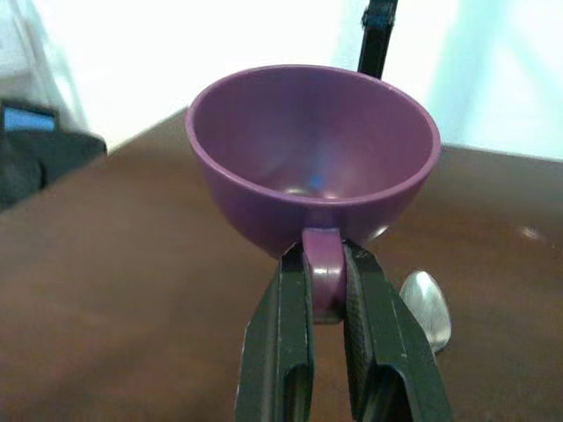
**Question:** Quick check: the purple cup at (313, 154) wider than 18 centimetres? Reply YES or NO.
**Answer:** NO

